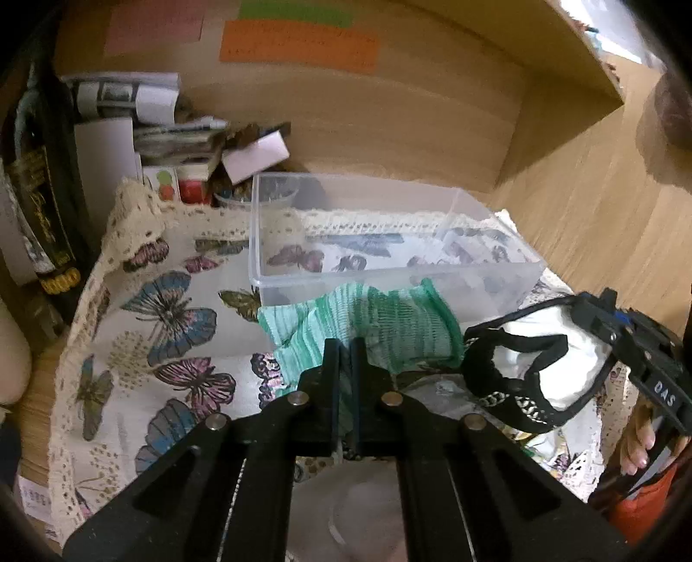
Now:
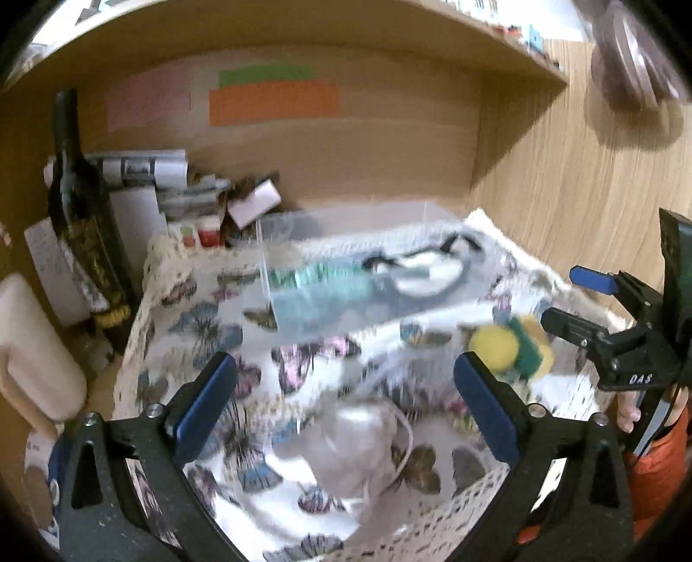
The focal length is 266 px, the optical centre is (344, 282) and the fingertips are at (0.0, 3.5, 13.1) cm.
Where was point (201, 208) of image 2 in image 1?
[188, 152]
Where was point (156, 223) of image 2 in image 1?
[128, 165]
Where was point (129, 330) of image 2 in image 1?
[78, 301]
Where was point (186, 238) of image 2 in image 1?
[163, 188]
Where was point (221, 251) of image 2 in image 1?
[205, 209]
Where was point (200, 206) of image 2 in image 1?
[186, 149]
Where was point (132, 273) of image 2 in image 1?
[88, 227]
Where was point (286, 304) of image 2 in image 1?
[278, 293]
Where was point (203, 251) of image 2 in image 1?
[182, 206]
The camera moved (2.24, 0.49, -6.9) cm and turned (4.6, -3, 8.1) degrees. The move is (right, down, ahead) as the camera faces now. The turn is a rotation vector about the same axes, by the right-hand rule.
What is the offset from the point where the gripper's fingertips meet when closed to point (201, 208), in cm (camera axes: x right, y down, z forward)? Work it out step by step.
Same point in image 1: (188, 152)
Lens distortion: too large to triangulate
Depth ≈ 27.5 cm
Right of the camera ≈ -17.0 cm
Down from the camera ≈ -8.8 cm
Offset = (right, down, depth) - fingertips = (-17.0, -8.8, 27.5) - (0.0, 3.5, 13.1) = (-17.0, -12.3, 14.4) cm
Between the fingers? no
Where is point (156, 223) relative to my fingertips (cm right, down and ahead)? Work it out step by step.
Same point in image 1: (128, 165)
Lens distortion: too large to triangulate
Depth ≈ 24.8 cm
Right of the camera ≈ -21.9 cm
Down from the camera ≈ -6.9 cm
Offset = (right, down, depth) - fingertips = (-21.9, -6.9, 24.8) - (0.0, 3.5, 13.1) = (-21.9, -10.4, 11.7) cm
Between the fingers? no
